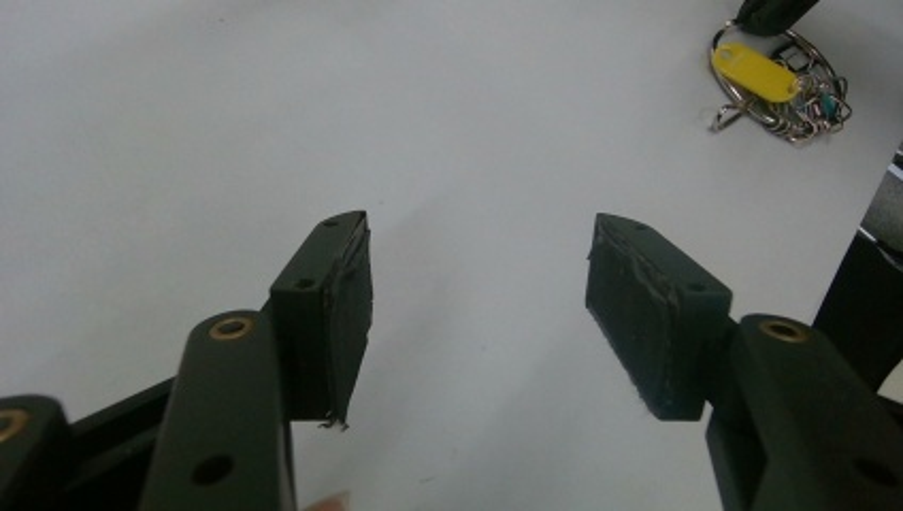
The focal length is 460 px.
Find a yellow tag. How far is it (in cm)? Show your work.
Position in the image: (744, 67)
Opposite edges: (716, 51), (794, 94)
Size in the image = √((794 − 716)² + (94 − 51)²) = 89 px
Physical size ≈ 4.6 cm
Depth = focal length × physical size / size in the image = 460 × 4.6 / 89 = 23.8 cm
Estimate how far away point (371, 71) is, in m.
0.200
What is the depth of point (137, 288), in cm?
14.3
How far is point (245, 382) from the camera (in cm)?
6.3
